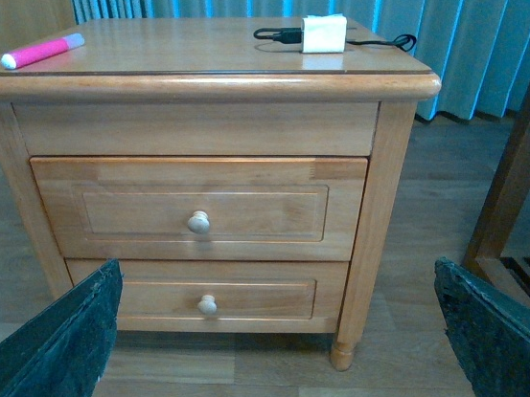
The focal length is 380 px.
How far does the TCP still need to travel forward to reach the level of the pink marker at [41, 51]? Roughly is fine. Write numbers in words.
Answer: three hundred fifty-five millimetres
Distance and direction, both horizontal and vertical, from the gripper's aim to the white adapter at [323, 32]? Roughly is fine. Write numbers in words.
Answer: right eighty-three millimetres, then up four millimetres
How much left-right adjustment before the fingers are lined up with the pink marker at [41, 51]? Roughly is fine. Write numbers in words.
Answer: left two hundred twenty-seven millimetres
